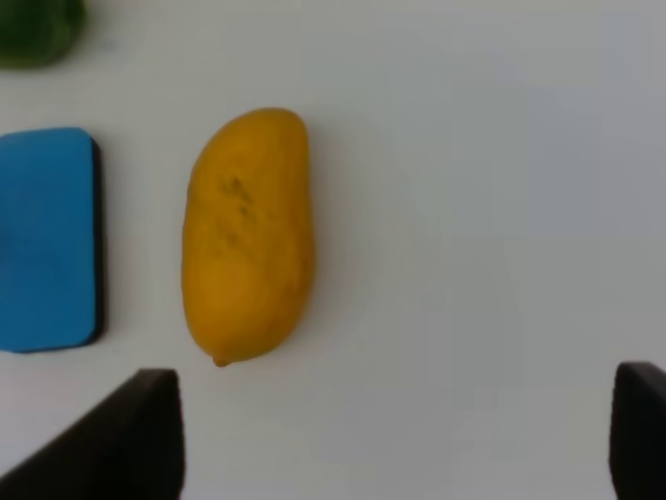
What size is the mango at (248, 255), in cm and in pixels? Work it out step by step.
Physical size ≈ 11.6 cm
Edges: (248, 113), (248, 358)
Size in pixels = 358 - 113 = 245 px
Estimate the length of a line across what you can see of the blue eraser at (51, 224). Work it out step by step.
Physical size ≈ 11.0 cm
Edges: (51, 130), (51, 348)
Size in pixels = 348 - 130 = 218 px
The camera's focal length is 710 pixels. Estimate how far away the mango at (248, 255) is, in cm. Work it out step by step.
Depth = focal length × physical size / size in pixels = 710 × 11.6 / 245 = 33.6 cm
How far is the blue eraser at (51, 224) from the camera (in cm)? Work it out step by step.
Depth = focal length × physical size / size in pixels = 710 × 11.0 / 218 = 35.8 cm
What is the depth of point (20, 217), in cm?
35.0
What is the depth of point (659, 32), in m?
0.394
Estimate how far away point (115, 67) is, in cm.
39.0
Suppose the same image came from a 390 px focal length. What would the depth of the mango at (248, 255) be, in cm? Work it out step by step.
Depth = focal length × physical size / size in pixels = 390 × 11.6 / 245 = 18.5 cm
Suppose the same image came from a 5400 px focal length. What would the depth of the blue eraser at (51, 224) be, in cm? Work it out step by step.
Depth = focal length × physical size / size in pixels = 5400 × 11.0 / 218 = 272.5 cm
